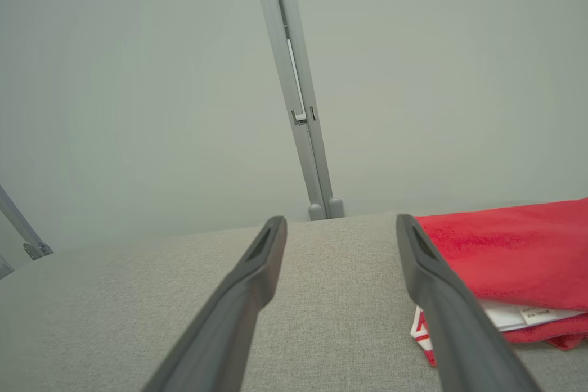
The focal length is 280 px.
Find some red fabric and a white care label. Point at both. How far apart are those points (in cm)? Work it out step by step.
Red fabric: at (552, 255), depth ≈ 23.3 cm
White care label: at (537, 315), depth ≈ 21.4 cm
Gap in the image plane ≈ 5.2 cm
Depth gap = 23.3 - 21.4 = 1.9 cm
Distance = √(gap in the image plane² + depth gap²) = √(5.2² + 1.9²) = 5.5 cm
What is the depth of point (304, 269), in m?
0.353
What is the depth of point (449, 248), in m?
0.271
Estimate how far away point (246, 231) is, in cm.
48.5
